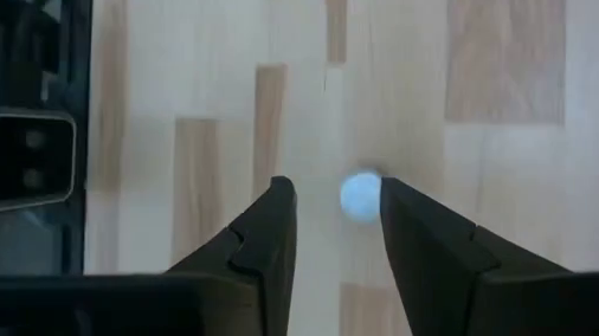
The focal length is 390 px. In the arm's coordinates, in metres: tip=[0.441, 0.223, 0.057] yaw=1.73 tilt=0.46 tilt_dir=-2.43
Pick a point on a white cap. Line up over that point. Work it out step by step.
White cap: pixel (360, 195)
Going straight down, the gripper lands at: (361, 172)
Offset right in the picture: about 0.001 m
Offset up in the picture: about -0.009 m
Picture right, in the arm's axes = (cos(yaw), sin(yaw)) = (cos(1.73), sin(1.73)) = (-0.159, 0.987)
Picture up, in the arm's axes = (-sin(yaw), cos(yaw)) = (-0.987, -0.159)
Move = offset right * picture right + offset up * picture up = 0.001 * (-0.159, 0.987) + (-0.009) * (-0.987, -0.159) = (0.009, 0.002) m
New position = tip + move = (0.441, 0.223) + (0.009, 0.002) = (0.450, 0.225) m
Distance to move = sqrt(0.009^2 + 0.002^2) = 0.009 m
Lined up before the move (within 0.02 m)? 0.009 < 0.02, so yes
